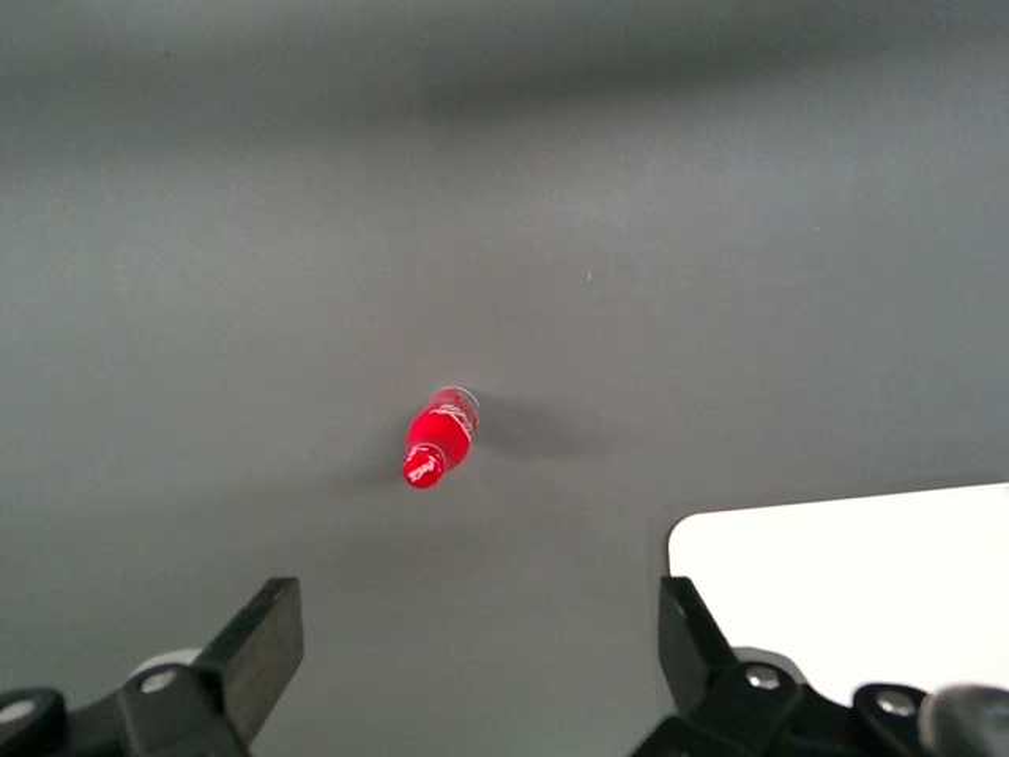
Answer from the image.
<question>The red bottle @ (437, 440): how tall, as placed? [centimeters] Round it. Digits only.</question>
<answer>19</answer>
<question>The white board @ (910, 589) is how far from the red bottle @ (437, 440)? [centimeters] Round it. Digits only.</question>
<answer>53</answer>
